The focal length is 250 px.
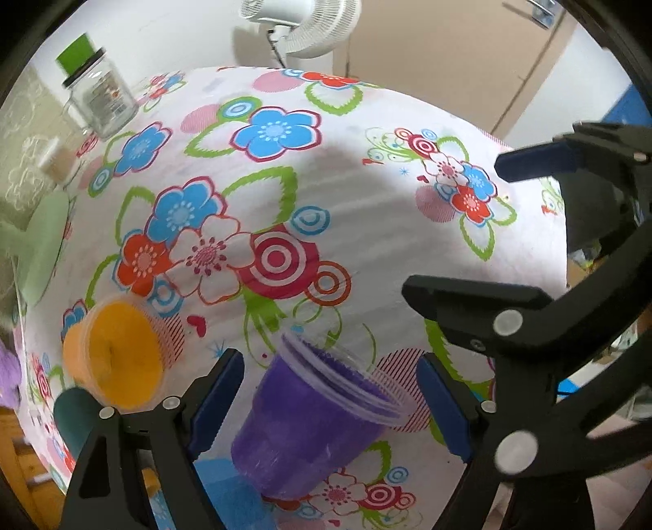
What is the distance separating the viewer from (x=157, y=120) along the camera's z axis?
0.213m

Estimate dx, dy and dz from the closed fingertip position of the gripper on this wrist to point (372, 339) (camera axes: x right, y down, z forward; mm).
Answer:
(29, 1, 26)

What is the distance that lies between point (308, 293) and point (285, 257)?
1.18 inches

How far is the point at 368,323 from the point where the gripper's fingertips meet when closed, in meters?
0.040

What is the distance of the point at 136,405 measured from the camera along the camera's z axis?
111mm

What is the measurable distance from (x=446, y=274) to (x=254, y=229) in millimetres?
142

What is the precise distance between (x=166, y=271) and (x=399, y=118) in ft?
0.834

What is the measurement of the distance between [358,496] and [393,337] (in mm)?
122

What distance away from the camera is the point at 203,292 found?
0.163 metres

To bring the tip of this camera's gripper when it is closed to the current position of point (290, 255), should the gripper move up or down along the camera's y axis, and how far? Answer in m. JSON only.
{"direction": "up", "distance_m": 0.054}

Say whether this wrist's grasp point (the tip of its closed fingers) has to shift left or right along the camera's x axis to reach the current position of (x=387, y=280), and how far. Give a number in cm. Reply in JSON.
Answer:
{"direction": "right", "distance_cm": 4.0}

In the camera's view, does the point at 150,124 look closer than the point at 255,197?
No

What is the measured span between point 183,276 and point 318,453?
0.150m

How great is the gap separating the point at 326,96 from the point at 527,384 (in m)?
0.283

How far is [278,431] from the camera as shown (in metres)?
0.096

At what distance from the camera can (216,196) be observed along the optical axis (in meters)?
0.181

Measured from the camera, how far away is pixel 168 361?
0.151 m

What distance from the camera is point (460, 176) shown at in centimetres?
18.8

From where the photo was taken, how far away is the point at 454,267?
168 millimetres

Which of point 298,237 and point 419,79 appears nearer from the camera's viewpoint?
point 298,237

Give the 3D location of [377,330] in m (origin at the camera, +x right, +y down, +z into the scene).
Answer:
(0.032, 0.030, 0.158)

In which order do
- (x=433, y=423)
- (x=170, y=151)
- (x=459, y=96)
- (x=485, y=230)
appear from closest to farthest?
(x=433, y=423)
(x=485, y=230)
(x=170, y=151)
(x=459, y=96)

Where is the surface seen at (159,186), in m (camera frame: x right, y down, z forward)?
(-0.161, -0.093, 0.186)

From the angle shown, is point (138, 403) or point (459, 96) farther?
point (459, 96)

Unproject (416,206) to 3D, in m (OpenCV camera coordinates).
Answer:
(0.069, -0.060, 0.179)

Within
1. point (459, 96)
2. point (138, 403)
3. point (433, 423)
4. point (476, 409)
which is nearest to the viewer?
point (476, 409)

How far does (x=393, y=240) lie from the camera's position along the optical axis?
0.564 ft
